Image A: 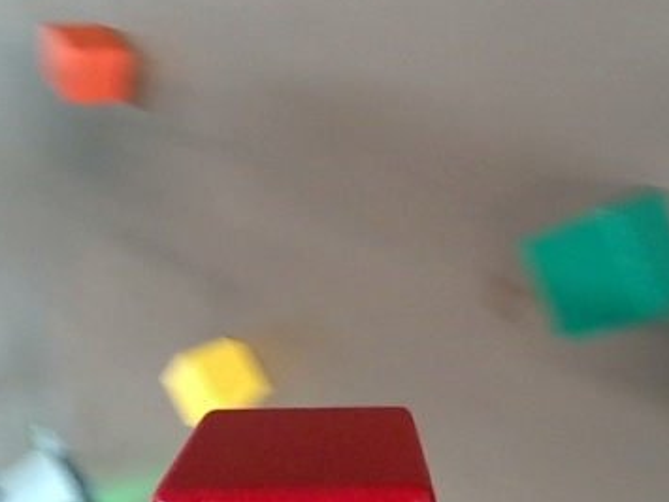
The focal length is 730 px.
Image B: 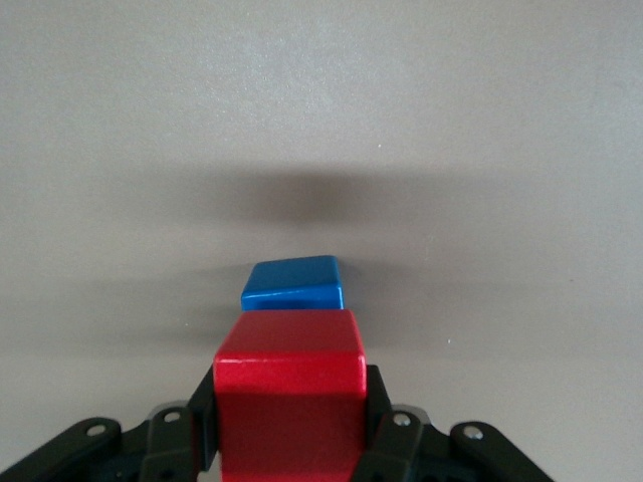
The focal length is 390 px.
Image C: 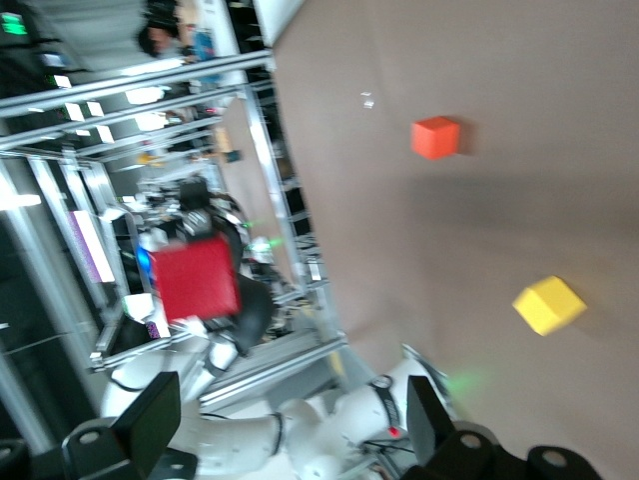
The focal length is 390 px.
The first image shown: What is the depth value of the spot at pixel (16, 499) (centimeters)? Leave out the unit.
96.3

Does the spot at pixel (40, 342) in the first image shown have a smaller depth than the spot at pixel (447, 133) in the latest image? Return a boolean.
False

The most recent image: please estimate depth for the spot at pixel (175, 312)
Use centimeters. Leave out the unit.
31.8

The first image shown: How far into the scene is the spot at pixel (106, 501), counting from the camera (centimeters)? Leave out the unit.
94.2

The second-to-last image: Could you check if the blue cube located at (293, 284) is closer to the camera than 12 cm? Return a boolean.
False

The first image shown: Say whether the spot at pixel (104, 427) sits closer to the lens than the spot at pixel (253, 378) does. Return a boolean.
False

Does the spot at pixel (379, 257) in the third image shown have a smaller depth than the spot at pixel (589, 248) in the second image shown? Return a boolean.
False

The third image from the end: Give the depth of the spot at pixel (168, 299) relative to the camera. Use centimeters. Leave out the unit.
68.4

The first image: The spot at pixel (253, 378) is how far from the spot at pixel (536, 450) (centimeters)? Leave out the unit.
26.5

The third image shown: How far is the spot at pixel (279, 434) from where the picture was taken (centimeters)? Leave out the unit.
83.0

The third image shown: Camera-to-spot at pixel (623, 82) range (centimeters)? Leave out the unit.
36.7

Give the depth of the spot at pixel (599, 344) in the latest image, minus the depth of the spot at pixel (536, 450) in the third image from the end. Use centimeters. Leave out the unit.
8.4

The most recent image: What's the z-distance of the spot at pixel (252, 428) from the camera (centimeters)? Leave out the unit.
80.1

